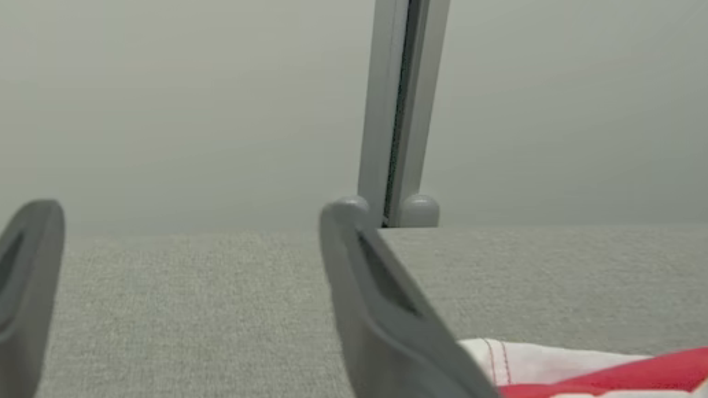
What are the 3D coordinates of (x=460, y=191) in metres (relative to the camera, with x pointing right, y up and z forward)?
(0.104, 0.008, 0.722)

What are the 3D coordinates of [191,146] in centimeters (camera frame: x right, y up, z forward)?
(-15.6, 5.1, 63.3)

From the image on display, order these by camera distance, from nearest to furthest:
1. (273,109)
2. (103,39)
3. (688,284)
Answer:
(688,284), (103,39), (273,109)

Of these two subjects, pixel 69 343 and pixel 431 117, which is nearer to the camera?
pixel 69 343

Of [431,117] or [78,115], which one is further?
[431,117]

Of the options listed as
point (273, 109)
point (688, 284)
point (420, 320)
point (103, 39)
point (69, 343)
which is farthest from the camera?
point (273, 109)

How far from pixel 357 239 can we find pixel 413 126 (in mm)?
586

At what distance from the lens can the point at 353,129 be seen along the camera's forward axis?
66.2 centimetres

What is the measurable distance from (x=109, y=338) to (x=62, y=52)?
0.369 m

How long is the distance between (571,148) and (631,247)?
1.054 feet

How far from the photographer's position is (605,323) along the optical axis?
33.0 centimetres

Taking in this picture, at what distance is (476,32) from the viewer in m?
0.641

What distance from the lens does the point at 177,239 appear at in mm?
382

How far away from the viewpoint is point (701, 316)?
343 millimetres

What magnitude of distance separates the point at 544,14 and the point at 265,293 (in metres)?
0.431

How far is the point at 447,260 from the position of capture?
0.382 meters

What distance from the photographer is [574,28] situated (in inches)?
25.80

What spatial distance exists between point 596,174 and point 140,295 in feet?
1.777

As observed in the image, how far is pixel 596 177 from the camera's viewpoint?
0.739 metres

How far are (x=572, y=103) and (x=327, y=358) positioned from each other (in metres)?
0.485

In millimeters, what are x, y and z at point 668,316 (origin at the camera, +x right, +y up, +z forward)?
(141, -53, 342)

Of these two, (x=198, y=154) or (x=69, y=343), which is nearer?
(x=69, y=343)

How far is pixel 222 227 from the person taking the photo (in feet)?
2.235
